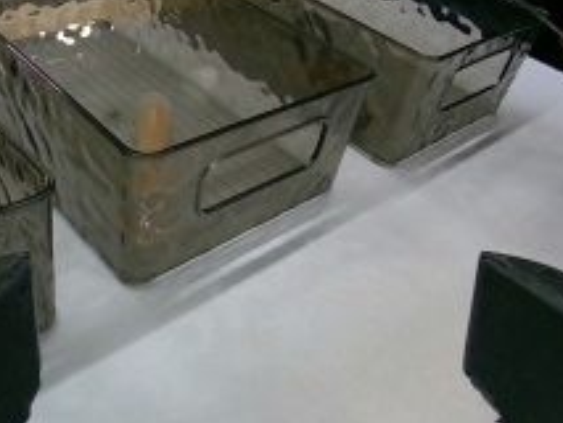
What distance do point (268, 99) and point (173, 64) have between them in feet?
0.32

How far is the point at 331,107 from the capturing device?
290mm

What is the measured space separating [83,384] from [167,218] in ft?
0.26

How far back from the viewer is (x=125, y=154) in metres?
0.21

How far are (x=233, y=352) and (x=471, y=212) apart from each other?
0.19 meters

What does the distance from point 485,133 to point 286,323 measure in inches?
10.08

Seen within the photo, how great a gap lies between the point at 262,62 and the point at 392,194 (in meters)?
0.11

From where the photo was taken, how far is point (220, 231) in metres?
0.28

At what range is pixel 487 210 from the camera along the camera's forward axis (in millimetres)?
371

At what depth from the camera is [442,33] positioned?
19.12 inches

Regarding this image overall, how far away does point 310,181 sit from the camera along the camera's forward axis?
1.060 ft

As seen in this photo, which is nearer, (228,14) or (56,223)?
(56,223)

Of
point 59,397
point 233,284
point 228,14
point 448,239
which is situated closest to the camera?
point 59,397

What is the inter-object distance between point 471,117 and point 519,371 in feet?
1.24

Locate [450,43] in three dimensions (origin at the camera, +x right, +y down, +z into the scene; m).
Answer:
(0.132, -0.133, 0.484)

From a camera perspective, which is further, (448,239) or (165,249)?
(448,239)

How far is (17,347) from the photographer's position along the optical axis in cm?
8.3

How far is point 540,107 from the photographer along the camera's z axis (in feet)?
1.63

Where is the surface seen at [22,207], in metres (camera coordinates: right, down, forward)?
(-0.086, -0.001, 0.181)

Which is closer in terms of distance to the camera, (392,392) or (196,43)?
(392,392)

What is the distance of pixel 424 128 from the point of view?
0.39 meters

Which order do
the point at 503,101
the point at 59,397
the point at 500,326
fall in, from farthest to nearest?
the point at 503,101
the point at 59,397
the point at 500,326

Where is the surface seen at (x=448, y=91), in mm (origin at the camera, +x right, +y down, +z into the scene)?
(102, -74, 377)
